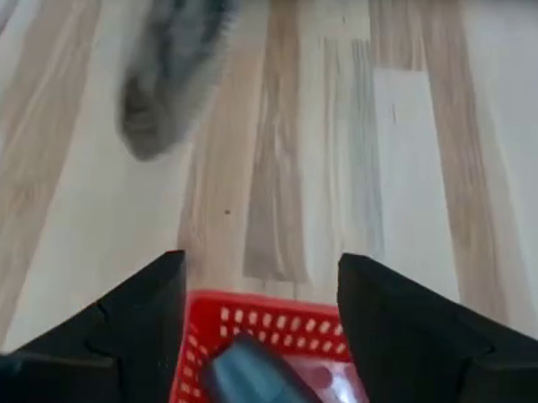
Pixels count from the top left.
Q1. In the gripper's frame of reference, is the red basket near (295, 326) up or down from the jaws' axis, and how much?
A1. down 3 in

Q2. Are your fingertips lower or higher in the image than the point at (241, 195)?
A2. lower

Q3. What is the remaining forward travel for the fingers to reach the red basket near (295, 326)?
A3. ~3 in

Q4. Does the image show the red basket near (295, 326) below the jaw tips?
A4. yes

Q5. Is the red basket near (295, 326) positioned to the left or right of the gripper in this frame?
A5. right

